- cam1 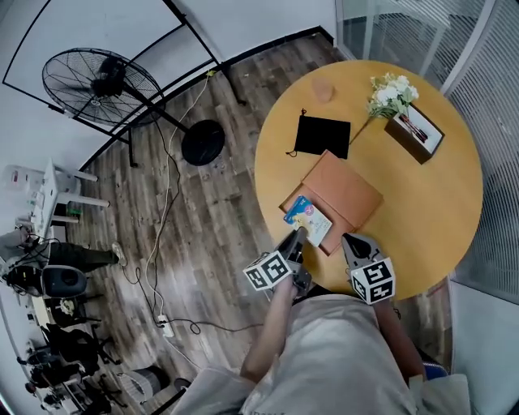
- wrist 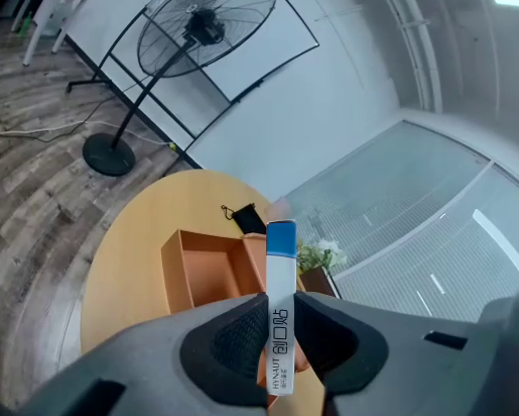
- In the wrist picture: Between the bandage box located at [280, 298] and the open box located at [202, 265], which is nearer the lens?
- The bandage box
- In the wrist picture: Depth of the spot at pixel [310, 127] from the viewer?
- Around 143.0 cm
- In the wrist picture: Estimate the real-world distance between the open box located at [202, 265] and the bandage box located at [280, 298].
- Around 16.8 cm
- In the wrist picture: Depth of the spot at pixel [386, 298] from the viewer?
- Around 56.5 cm
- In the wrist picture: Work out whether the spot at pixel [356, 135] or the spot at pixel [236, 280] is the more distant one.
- The spot at pixel [356, 135]
